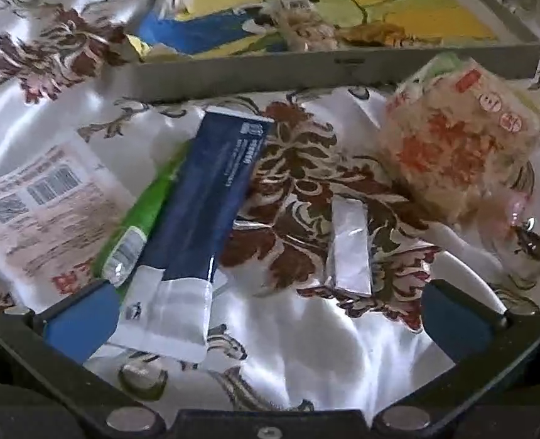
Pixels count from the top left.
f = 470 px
<question>What depth would a depth sensor at the camera report for the spot at column 227, row 333?</question>
<answer>20.5 cm</answer>
<question>Hey, which is nearer the camera, the spot at column 498, row 35 or the spot at column 5, row 419?</question>
<answer>The spot at column 5, row 419</answer>
<question>Who's closer to the camera, the spot at column 333, row 299 or the spot at column 349, row 69?</question>
<answer>The spot at column 333, row 299</answer>
<question>Find the distance between the spot at column 302, row 248 and the camera.</question>
<answer>25.3 cm</answer>
<question>How far do you reckon the spot at column 5, row 419 is from the spot at column 351, row 301?</question>
<answer>18.7 cm</answer>
